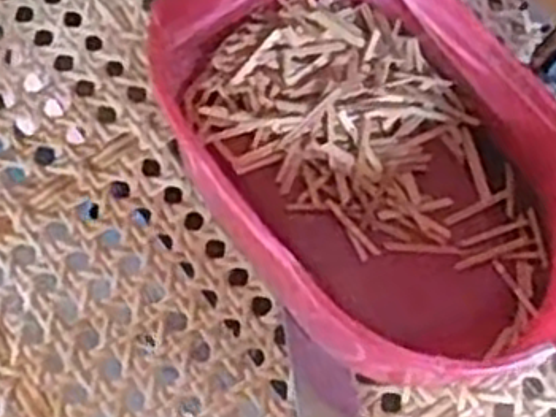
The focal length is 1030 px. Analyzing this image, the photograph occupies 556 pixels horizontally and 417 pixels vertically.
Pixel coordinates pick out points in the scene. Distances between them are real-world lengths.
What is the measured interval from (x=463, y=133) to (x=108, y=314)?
159 mm

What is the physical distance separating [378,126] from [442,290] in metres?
0.072

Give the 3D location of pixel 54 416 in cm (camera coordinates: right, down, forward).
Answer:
(-8.2, 7.7, 38.7)

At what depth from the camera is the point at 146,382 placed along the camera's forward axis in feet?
1.287

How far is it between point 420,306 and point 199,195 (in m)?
0.100

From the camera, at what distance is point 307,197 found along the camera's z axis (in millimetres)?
411

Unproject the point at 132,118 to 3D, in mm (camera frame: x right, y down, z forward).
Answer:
(-61, -38, 431)

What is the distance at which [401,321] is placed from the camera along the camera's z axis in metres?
0.395

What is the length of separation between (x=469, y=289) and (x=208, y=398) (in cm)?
10.9

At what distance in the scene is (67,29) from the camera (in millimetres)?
446

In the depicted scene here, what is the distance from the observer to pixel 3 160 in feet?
1.386

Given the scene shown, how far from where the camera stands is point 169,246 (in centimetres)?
41.2

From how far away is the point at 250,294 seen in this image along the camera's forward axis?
1.333ft

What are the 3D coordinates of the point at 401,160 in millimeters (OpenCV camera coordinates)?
(50, -19, 415)

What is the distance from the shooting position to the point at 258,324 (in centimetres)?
40.2

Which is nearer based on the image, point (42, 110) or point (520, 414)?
point (520, 414)

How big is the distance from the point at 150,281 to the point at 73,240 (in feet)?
0.115

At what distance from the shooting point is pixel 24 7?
45.0cm

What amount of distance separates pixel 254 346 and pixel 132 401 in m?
0.050
